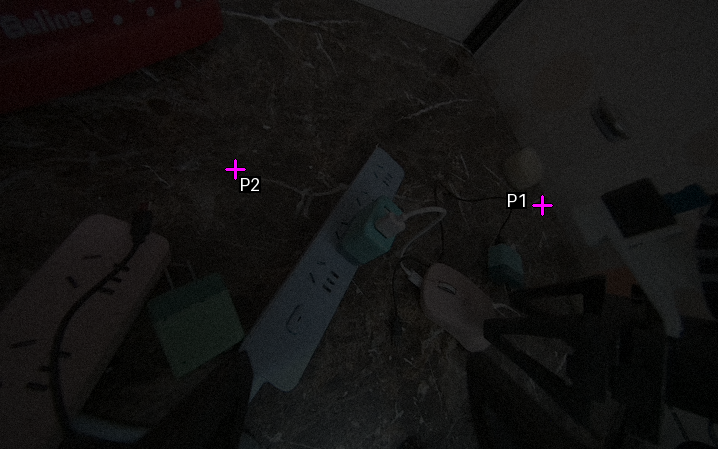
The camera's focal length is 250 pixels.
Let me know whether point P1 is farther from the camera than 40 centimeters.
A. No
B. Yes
B
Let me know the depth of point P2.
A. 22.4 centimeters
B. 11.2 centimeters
A
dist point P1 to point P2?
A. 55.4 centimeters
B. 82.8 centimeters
A
